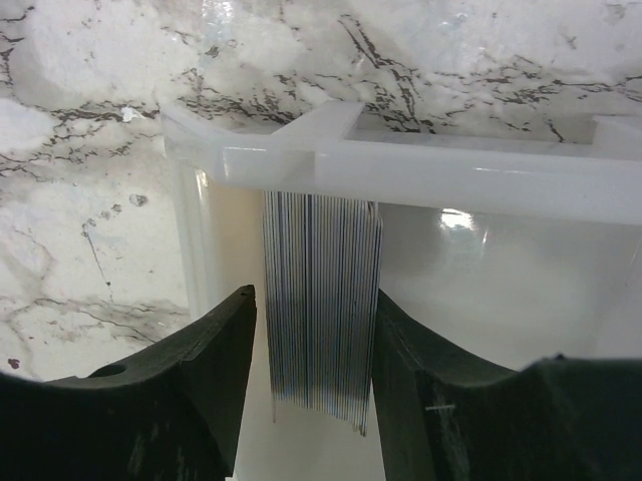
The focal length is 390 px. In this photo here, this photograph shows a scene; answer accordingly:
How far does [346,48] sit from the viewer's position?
0.447 feet

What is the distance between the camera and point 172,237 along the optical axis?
181mm

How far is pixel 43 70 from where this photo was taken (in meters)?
0.156

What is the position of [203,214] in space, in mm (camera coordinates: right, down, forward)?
(-52, -12, 170)

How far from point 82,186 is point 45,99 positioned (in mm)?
38

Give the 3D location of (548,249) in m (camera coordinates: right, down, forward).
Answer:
(0.089, 0.002, 0.155)

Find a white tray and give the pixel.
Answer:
[421,175]

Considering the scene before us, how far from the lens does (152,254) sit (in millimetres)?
187

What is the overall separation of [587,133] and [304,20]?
0.106 metres

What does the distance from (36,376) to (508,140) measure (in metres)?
0.292

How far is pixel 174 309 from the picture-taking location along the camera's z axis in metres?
0.200

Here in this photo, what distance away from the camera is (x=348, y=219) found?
112mm

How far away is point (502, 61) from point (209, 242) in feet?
0.438

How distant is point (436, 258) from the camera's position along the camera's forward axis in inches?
6.53

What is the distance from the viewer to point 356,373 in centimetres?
12.8

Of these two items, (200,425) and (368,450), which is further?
(368,450)

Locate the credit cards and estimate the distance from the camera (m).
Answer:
(321,252), 0.117 m

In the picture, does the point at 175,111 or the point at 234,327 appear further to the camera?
the point at 175,111

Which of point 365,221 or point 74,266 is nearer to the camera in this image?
point 365,221
